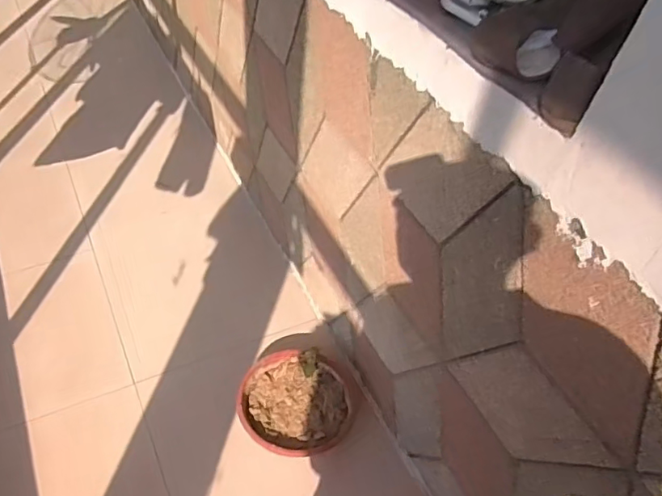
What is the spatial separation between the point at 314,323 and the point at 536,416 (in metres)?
0.847

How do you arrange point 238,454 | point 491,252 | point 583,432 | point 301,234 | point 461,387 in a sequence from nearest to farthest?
1. point 583,432
2. point 491,252
3. point 461,387
4. point 238,454
5. point 301,234

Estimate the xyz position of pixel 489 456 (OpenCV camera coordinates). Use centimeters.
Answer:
(30.3, 40.8, 104.8)

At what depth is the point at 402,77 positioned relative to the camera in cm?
100.9

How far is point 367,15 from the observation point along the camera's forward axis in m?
1.048

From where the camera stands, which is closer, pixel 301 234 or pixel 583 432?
pixel 583 432

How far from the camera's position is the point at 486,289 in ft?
3.156

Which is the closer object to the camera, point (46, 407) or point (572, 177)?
point (572, 177)

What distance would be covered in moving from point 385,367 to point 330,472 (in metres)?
0.301

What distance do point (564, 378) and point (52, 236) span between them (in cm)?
169.2

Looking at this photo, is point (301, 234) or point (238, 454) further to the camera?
point (301, 234)

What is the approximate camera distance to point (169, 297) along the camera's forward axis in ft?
5.544

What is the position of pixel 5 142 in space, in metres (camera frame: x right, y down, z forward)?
(-1.353, -0.437, 2.154)

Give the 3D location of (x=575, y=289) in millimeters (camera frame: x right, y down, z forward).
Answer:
(320, 61, 768)

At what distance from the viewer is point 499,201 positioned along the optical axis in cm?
87.6

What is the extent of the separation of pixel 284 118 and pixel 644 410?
45.41 inches

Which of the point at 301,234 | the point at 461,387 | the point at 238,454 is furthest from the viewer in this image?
the point at 301,234

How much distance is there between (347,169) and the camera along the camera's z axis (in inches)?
50.57

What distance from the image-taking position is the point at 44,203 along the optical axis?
195.6cm

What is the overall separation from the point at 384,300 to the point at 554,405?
0.493 m

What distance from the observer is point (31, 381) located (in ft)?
4.765

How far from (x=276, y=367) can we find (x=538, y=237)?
0.840 meters

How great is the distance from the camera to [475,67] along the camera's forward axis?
2.767ft
